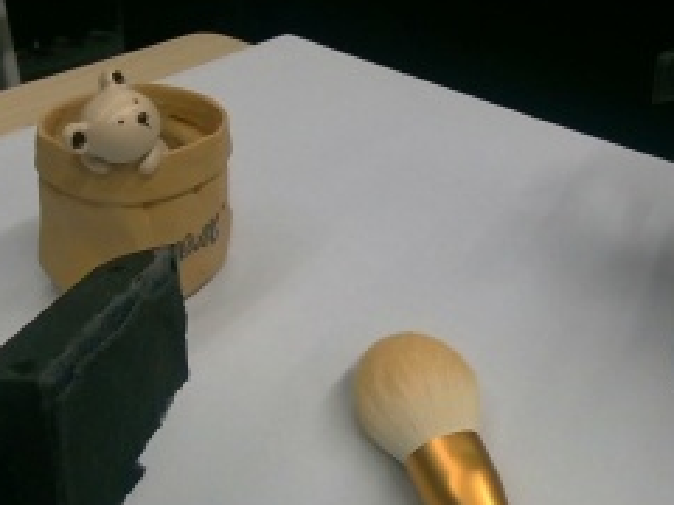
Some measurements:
Out of point (21, 183) and point (436, 136), which one is the farther away?
Answer:
point (436, 136)
Looking at this photo, what's the depth of point (543, 237)? (Unit: cm)
Answer:
roughly 35.6cm
Depth of point (411, 394) from the viewer? (Unit: cm)
Answer:
roughly 21.8cm
Need depth of point (150, 68) from the camera. (Unit: cm)
Answer:
roughly 52.9cm
closest to cam between point (293, 447) and point (287, 304)?
Answer:
point (293, 447)
Checking: how far is point (411, 394) from point (21, 183)? (Unit: cm)
Answer:
roughly 25.3cm
What's the spatial distance between point (543, 237) and point (287, 304)? (Unit: cm)
Answer:
roughly 16.3cm
